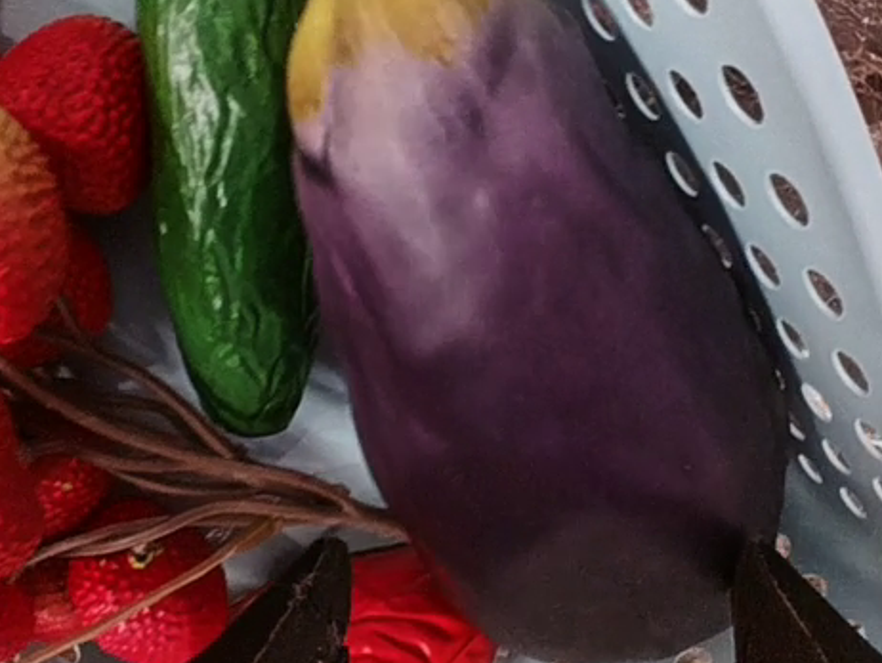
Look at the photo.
fingertip move to the purple eggplant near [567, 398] (L/R, U/D, F/B): Right 3 mm, up 31 mm, forward 8 mm
